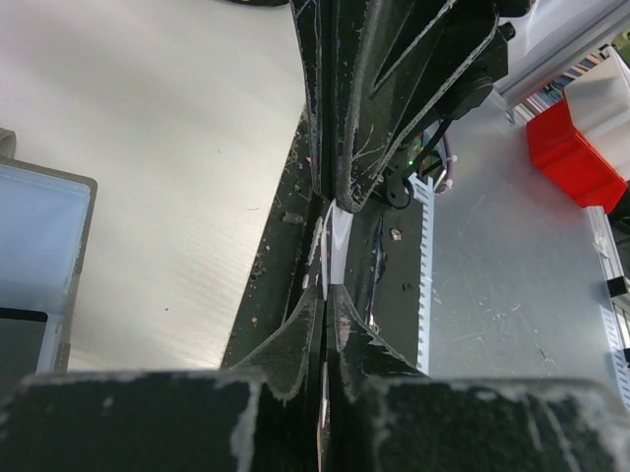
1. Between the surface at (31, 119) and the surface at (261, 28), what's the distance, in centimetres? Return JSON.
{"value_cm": 23.9}
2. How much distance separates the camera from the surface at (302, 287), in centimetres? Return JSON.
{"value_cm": 30.9}
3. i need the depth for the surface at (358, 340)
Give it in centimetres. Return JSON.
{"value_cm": 9.1}
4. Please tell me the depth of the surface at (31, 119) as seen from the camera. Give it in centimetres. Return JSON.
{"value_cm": 25.1}
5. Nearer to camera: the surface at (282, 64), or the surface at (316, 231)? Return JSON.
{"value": "surface at (316, 231)"}
